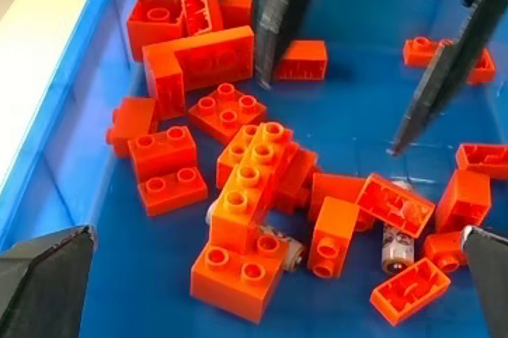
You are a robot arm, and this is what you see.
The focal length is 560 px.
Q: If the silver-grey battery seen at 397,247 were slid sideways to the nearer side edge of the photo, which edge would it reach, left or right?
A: right
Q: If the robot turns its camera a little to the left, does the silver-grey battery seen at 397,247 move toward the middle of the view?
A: no
